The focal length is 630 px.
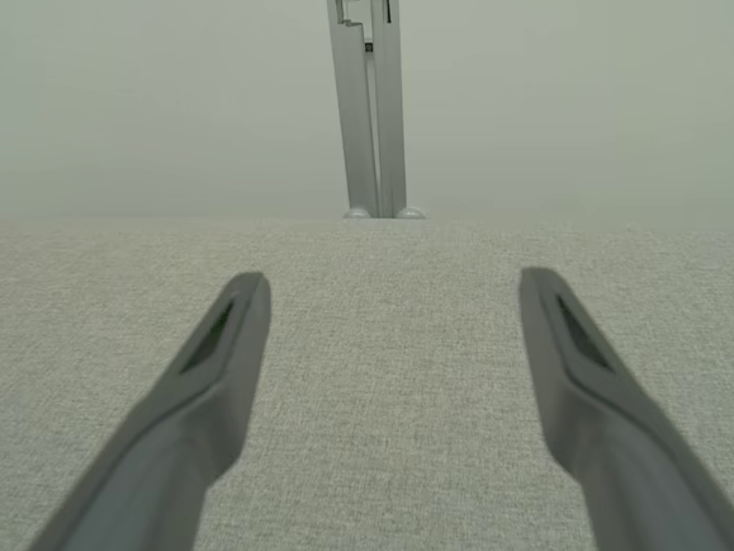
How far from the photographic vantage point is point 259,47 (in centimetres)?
71.8

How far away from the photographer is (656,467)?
71 millimetres

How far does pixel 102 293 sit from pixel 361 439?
0.21 metres

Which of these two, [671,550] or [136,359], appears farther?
[136,359]

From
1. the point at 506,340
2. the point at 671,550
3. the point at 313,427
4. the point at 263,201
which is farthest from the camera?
the point at 263,201

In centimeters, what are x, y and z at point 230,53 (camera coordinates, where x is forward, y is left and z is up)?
(72.8, 16.0, 26.1)

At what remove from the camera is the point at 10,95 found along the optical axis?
811 mm

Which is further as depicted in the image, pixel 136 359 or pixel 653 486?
pixel 136 359

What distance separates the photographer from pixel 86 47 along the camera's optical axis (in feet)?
2.48

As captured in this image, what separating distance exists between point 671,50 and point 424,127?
273 mm

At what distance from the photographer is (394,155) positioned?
75.4cm

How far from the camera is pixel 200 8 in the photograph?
707 millimetres

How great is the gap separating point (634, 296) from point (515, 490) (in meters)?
0.16

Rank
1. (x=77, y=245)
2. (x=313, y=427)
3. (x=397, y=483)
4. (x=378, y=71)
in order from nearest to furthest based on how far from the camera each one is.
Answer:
(x=397, y=483) < (x=313, y=427) < (x=77, y=245) < (x=378, y=71)

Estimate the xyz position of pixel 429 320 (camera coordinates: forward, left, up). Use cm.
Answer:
(34.3, -3.4, -2.4)

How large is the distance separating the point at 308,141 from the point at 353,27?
14.8 centimetres

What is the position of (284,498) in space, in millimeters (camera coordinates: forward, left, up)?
(252, 32, -87)

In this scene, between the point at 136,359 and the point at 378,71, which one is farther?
the point at 378,71

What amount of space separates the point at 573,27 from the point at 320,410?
533mm

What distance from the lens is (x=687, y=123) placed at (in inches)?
26.37

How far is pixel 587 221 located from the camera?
0.45 meters

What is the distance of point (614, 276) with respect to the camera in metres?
0.38

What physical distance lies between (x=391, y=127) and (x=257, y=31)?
189mm
